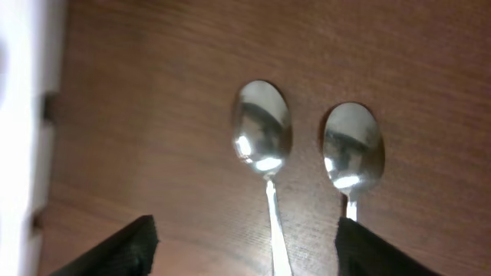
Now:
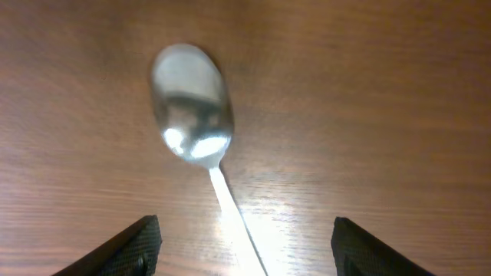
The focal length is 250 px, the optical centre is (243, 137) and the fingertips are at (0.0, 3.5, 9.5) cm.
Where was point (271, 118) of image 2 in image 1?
[404, 168]
